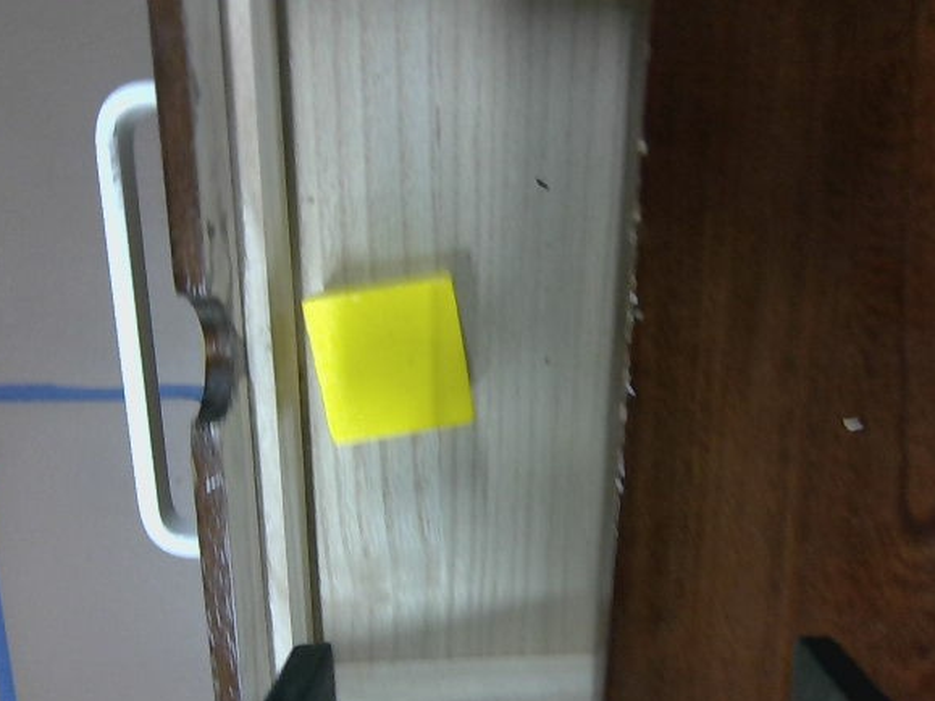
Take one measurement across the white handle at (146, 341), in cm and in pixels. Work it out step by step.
True size ≈ 15.9 cm
Endpoints: (122, 86), (166, 551)
Size in pixels = √((166 - 122)² + (551 - 86)²) = 467 px
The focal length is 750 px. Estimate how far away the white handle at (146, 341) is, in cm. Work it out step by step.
Depth = focal length · true size / size in pixels = 750 · 15.9 / 467 = 25.5 cm
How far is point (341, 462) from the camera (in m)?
0.30
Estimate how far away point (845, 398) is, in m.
0.22
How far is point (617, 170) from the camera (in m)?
0.28
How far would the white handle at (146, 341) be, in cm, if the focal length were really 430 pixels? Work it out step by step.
Depth = focal length · true size / size in pixels = 430 · 15.9 / 467 = 14.6 cm
